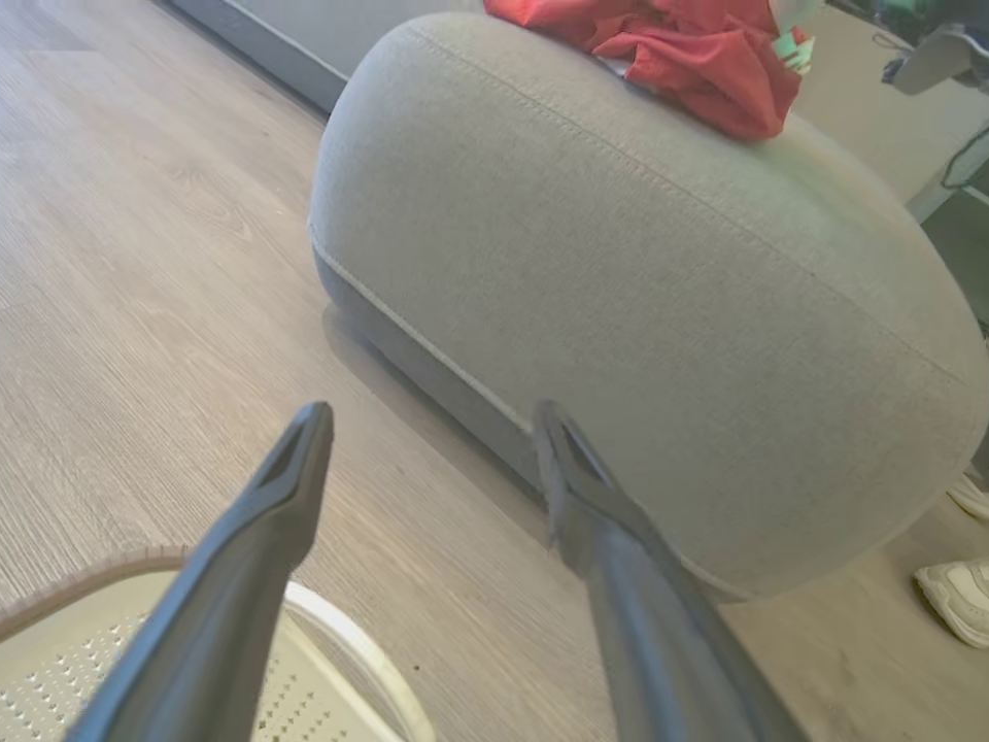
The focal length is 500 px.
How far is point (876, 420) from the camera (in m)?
0.306
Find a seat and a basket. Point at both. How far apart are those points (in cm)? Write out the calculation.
Seat: pixel (614, 310), depth ≈ 36.7 cm
Basket: pixel (53, 662), depth ≈ 22.5 cm
Offset across the image ≈ 35.1 cm
Depth offset = 36.7 − 22.5 = 14.2 cm
Distance = √(offset across the image² + depth offset²) = √(35.1² + 14.2²) = 37.9 cm
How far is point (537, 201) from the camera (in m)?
0.374
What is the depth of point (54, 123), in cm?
72.3
